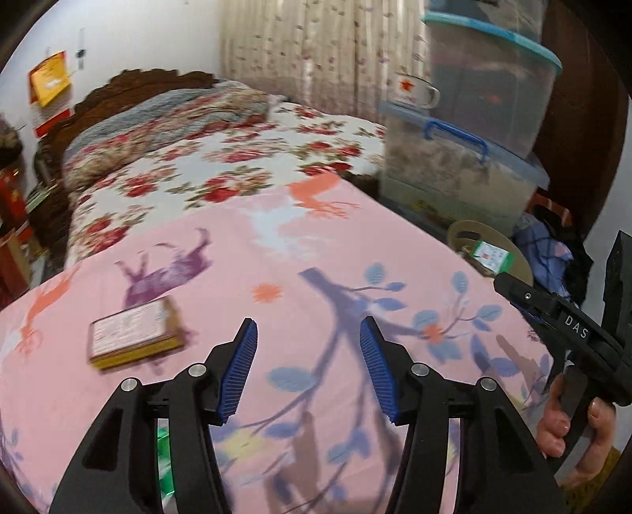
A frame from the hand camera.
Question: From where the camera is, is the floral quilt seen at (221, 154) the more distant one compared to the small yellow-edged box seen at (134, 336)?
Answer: yes

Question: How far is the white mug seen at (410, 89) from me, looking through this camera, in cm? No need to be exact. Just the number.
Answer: 43

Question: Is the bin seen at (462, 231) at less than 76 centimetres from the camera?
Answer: yes

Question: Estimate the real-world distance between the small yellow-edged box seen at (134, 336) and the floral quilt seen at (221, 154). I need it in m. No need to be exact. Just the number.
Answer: 0.86

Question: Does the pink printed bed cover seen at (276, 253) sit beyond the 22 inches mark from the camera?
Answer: no

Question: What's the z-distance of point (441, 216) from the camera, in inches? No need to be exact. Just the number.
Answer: 22

